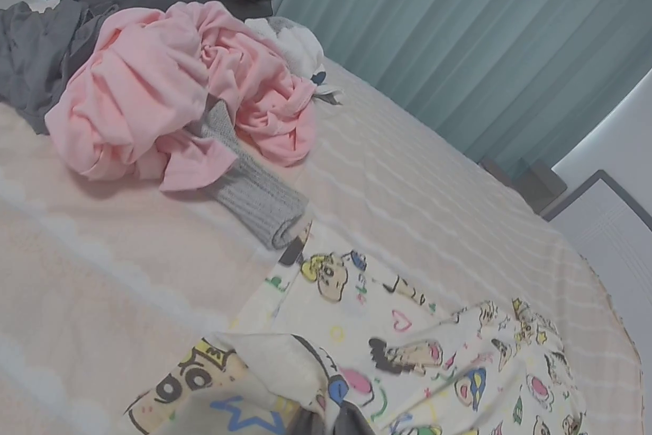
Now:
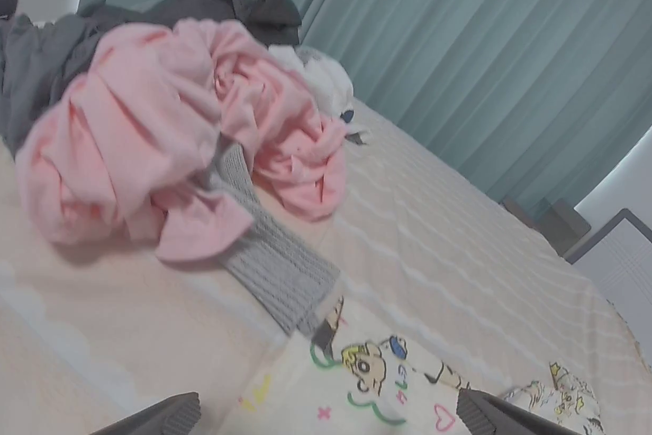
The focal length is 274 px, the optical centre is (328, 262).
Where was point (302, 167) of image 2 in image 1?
[277, 121]
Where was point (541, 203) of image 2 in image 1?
[519, 163]
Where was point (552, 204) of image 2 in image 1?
[530, 164]
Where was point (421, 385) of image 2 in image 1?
[379, 293]
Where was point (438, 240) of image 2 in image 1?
[405, 187]
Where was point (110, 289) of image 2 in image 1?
[127, 214]
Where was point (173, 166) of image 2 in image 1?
[176, 117]
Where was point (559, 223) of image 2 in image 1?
[536, 182]
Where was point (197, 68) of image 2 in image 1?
[188, 43]
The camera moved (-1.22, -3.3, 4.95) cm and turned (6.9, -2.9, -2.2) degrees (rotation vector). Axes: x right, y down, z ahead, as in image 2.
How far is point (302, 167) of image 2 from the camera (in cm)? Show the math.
In image 1: (277, 121)
Lens distortion: too large to triangulate
Estimated depth ≈ 24.9 cm
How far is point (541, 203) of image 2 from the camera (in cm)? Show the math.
In image 1: (519, 163)
Lens distortion: too large to triangulate
Estimated depth ≈ 133.7 cm
